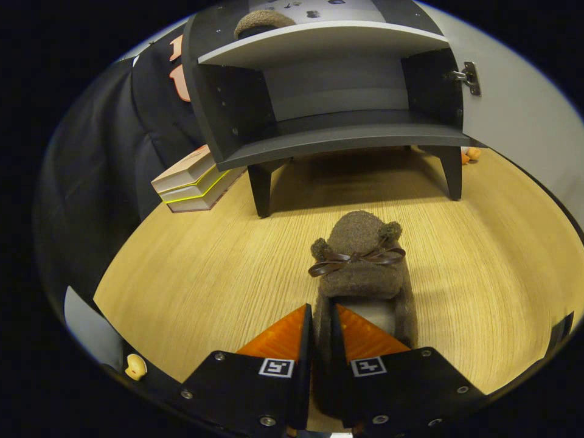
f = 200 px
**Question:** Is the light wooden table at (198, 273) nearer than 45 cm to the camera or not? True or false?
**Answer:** True.

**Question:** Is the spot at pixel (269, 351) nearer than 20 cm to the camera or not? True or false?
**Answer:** True.

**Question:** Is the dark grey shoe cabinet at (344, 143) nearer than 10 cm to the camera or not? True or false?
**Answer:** False.

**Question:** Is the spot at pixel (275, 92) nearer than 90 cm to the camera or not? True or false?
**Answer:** True.

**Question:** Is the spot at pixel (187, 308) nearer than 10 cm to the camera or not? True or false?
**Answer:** False.

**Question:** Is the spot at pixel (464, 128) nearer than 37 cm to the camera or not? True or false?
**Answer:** True.

